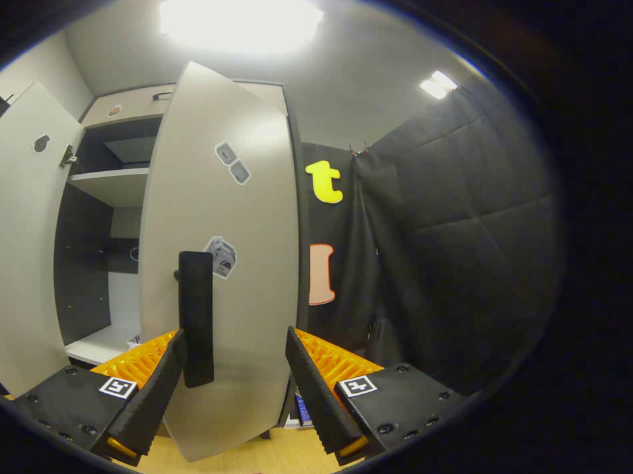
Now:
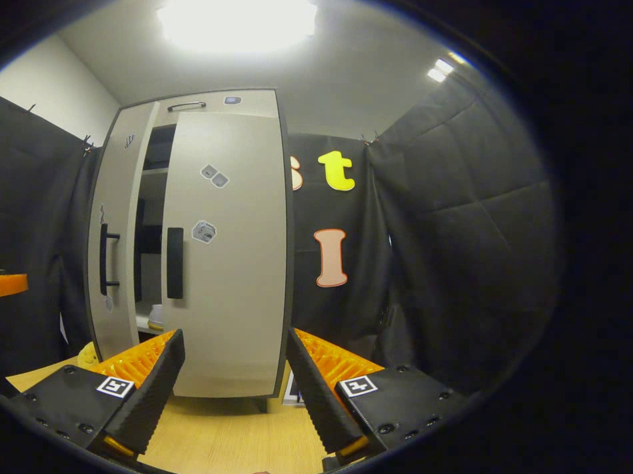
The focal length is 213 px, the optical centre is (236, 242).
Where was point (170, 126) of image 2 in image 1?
[155, 116]
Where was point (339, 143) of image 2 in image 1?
[327, 152]
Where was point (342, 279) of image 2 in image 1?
[330, 296]
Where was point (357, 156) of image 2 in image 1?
[344, 167]
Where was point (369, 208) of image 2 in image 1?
[356, 222]
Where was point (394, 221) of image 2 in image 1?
[383, 235]
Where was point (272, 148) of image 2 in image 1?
[283, 150]
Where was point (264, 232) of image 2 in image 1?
[278, 257]
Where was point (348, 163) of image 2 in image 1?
[336, 174]
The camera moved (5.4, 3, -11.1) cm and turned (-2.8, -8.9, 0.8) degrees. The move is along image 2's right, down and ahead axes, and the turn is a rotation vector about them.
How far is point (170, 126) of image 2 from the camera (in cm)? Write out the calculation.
Same point in image 1: (155, 116)
Lens distortion: too large to triangulate
Estimated depth ≈ 49.7 cm
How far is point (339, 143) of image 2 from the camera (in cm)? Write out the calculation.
Same point in image 1: (327, 152)
Lens distortion: too large to triangulate
Estimated depth ≈ 103.0 cm
